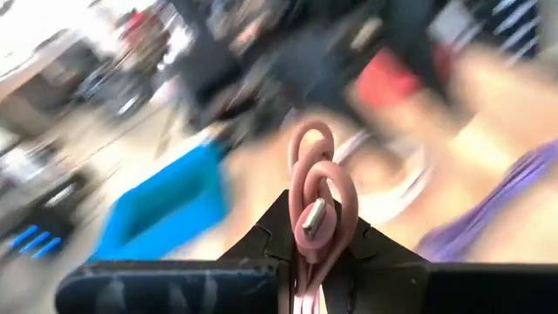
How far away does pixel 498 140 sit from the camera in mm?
309

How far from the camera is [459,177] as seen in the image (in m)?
0.306

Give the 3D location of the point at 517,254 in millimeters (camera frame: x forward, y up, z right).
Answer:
(234, -79, 198)

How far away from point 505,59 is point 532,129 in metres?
0.150

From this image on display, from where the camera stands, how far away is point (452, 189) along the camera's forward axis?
0.987ft

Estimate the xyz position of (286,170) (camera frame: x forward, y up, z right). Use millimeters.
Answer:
(488, -19, 9)

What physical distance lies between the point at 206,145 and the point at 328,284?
1.949 feet

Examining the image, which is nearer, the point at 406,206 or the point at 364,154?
the point at 406,206

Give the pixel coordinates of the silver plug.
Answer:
[308, 233]

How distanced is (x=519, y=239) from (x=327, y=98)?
215 millimetres

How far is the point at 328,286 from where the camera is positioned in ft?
0.262

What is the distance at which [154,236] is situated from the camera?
0.499 meters

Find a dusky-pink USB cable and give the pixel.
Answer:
(313, 174)

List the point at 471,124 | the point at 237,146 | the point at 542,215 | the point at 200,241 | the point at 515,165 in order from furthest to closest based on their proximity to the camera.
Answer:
the point at 237,146 → the point at 200,241 → the point at 471,124 → the point at 515,165 → the point at 542,215

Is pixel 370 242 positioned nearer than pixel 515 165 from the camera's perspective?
Yes

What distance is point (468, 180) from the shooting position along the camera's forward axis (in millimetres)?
297

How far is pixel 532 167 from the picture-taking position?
0.271 metres

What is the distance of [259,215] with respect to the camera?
44.5cm

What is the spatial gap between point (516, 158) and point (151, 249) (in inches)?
21.80
